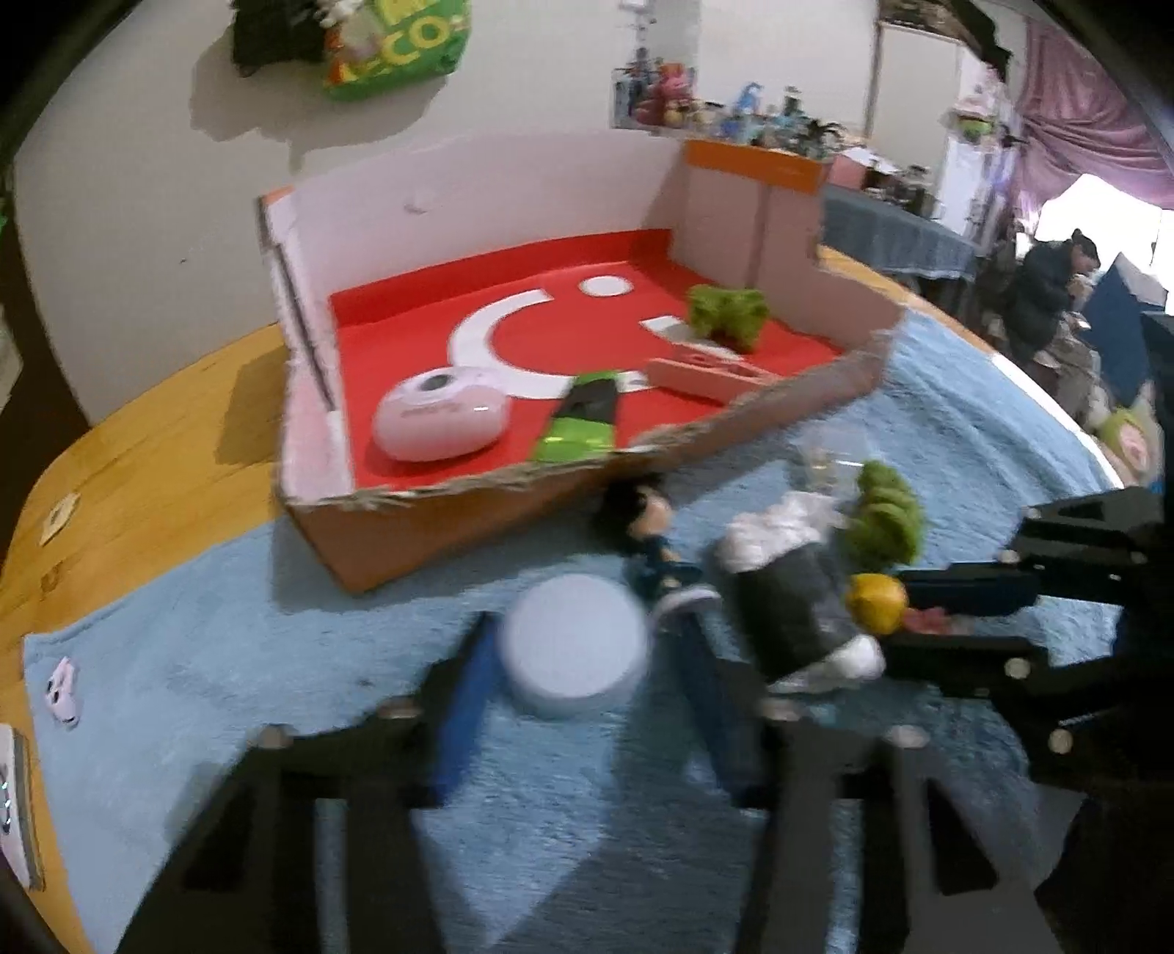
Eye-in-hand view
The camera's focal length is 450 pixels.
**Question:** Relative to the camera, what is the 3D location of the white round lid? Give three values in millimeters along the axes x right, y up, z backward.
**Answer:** (-3, -35, -111)

